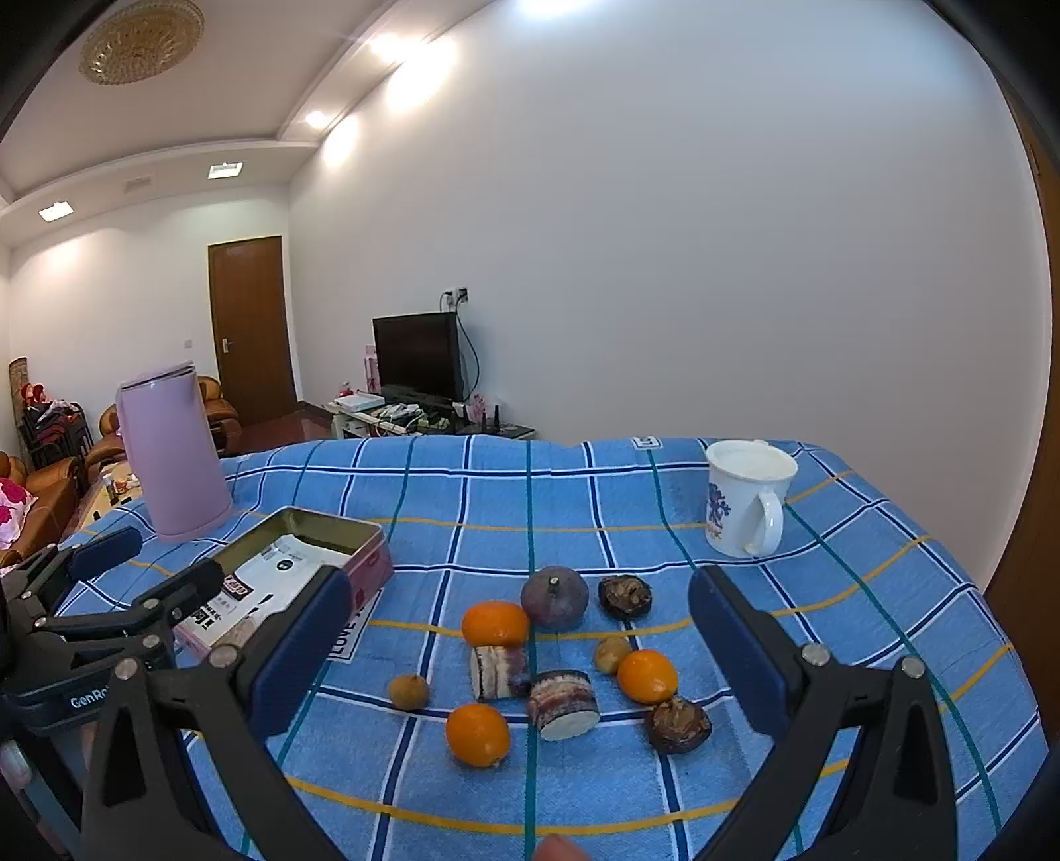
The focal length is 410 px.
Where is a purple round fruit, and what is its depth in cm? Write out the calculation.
Location: (555, 597)
Endpoints: (520, 599), (588, 599)
Size in pixels = 588 − 520 = 68 px
True size ≈ 5.1 cm
Distance from the camera = focal length × true size ÷ size in pixels = 410 × 5.1 ÷ 68 = 30.8 cm
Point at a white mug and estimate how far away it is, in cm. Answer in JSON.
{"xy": [749, 497], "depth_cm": 32.9}
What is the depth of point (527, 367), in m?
1.78
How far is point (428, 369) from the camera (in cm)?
205.9
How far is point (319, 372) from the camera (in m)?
3.57
